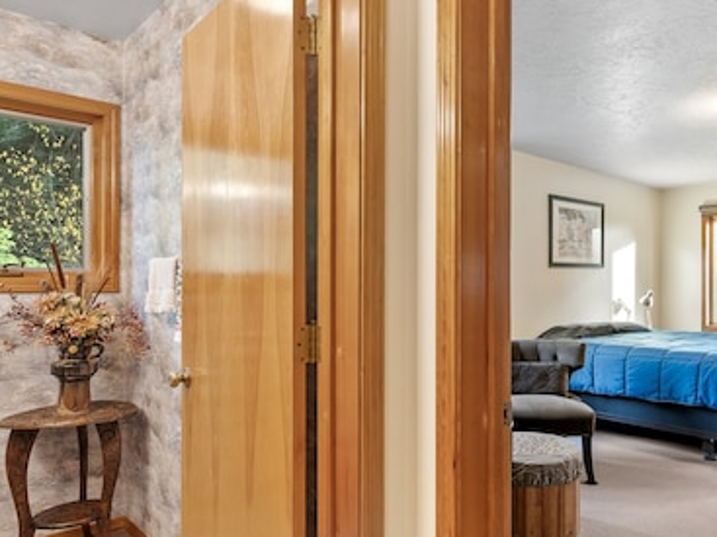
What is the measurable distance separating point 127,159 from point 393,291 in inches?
86.8

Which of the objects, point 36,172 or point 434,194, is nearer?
point 434,194

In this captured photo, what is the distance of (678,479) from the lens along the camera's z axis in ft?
10.4

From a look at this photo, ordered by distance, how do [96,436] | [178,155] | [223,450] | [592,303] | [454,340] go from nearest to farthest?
[454,340] → [223,450] → [178,155] → [96,436] → [592,303]

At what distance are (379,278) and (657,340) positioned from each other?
4.23m

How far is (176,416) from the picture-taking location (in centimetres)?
243

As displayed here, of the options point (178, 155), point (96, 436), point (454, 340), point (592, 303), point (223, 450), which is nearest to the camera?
point (454, 340)

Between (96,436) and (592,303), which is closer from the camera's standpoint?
(96,436)

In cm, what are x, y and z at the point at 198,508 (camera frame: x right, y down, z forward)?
(-48, 75, 183)

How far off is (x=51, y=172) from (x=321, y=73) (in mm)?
2242

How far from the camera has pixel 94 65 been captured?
3070 millimetres

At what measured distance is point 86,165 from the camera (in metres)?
3.14

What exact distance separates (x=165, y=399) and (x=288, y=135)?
5.30ft

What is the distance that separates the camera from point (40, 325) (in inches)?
108

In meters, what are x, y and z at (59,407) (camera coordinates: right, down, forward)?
(-1.28, 0.62, 2.70)

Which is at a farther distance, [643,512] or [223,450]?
[643,512]

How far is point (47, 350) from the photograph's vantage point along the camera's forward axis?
293 centimetres

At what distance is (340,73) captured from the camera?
1.28 m

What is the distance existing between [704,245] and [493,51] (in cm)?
634

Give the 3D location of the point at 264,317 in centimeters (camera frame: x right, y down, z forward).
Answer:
(-22, 12, 145)

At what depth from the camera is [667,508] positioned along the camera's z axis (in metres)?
2.77

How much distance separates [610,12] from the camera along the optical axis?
2488mm

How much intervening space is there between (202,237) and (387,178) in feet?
2.66
